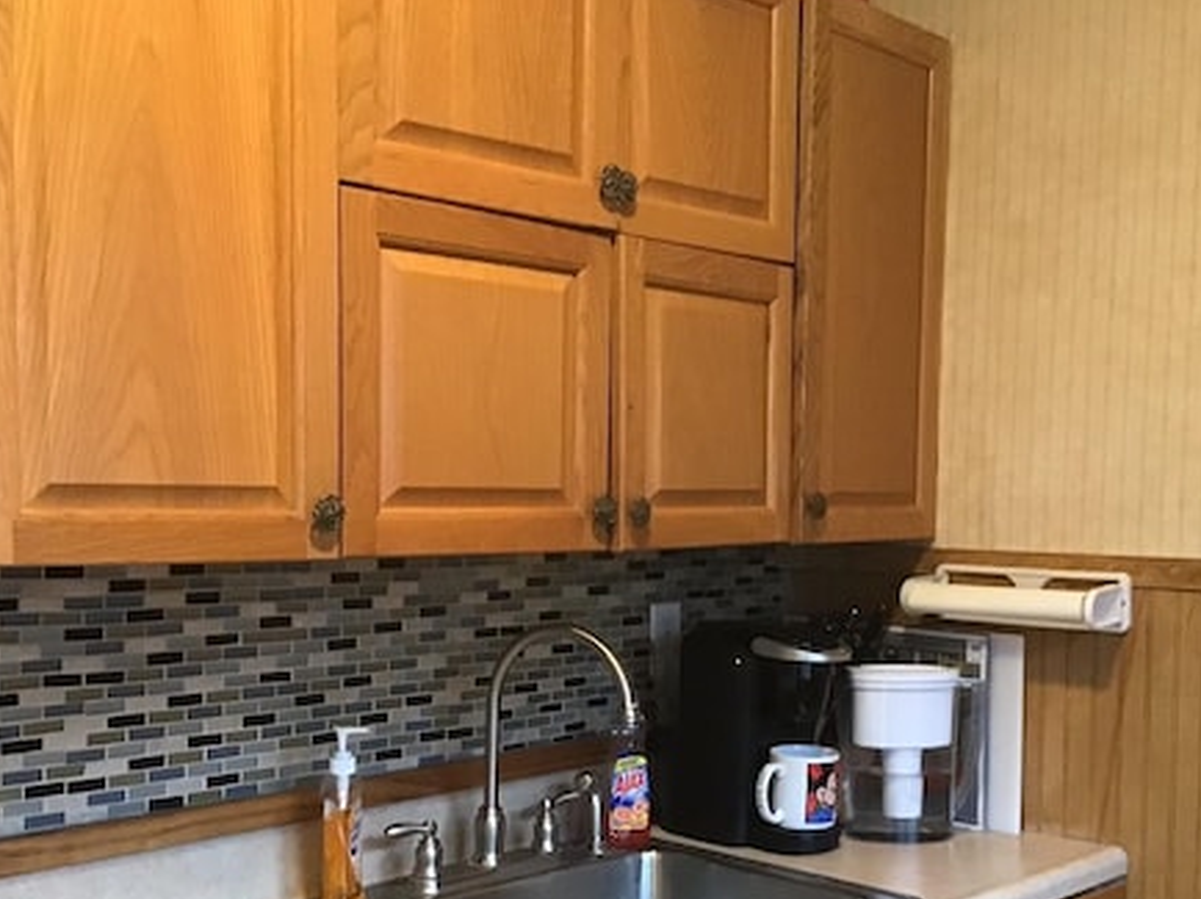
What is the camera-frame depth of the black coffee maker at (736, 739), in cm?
220.5
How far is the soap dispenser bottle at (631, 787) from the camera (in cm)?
214.1
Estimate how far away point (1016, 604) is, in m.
2.221
